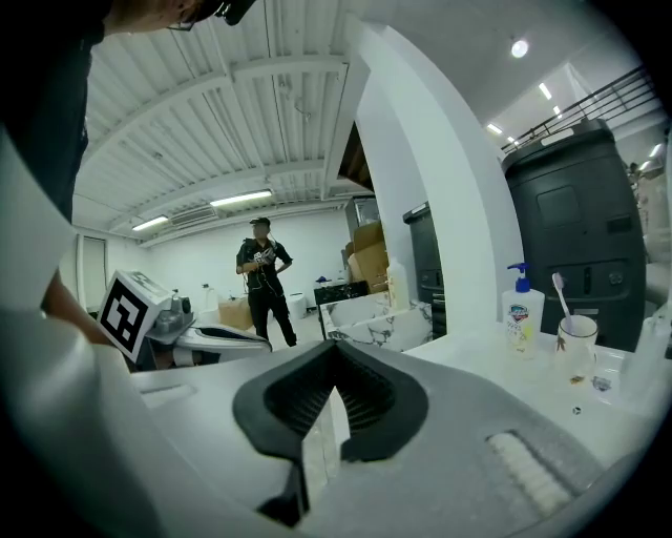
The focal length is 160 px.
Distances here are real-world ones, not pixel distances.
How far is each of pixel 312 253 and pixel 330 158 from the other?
2.171 meters

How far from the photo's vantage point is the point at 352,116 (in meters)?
1.390

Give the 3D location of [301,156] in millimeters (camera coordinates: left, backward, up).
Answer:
(563, -2263, 1757)

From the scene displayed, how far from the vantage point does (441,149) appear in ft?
1.303

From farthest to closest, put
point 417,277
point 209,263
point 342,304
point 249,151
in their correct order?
point 209,263
point 249,151
point 417,277
point 342,304

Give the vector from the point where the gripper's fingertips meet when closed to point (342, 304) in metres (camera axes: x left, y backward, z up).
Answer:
(-0.046, -0.870, -0.198)

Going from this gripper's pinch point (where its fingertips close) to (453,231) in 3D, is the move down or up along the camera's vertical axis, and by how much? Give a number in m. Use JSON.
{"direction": "up", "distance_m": 0.159}

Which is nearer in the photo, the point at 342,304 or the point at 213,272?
the point at 342,304

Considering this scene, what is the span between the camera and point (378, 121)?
1.113 meters

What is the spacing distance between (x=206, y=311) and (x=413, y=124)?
439.3 centimetres

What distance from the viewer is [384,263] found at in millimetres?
1504

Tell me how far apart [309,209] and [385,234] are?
8.938 feet

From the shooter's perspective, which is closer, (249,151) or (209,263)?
(249,151)

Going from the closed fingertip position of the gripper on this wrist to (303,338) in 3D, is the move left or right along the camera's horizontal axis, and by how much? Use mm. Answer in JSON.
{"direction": "left", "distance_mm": 484}

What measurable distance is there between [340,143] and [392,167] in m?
1.141

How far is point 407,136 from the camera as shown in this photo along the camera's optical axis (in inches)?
20.44

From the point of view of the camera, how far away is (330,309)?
95.3 cm

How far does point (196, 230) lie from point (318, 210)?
310.1 centimetres

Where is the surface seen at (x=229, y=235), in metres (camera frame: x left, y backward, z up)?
(2.642, -3.461, 0.697)

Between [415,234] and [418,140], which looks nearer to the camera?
[418,140]

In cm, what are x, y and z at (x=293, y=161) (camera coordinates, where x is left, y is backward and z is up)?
(72.3, -235.2, 172.8)

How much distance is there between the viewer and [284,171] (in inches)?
92.05

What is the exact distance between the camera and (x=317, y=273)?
376.8 centimetres

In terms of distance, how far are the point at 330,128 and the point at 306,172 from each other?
1006 millimetres

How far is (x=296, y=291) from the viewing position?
144.83 inches

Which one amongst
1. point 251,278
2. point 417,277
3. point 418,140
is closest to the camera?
point 418,140

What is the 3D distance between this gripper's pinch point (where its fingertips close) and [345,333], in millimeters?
492
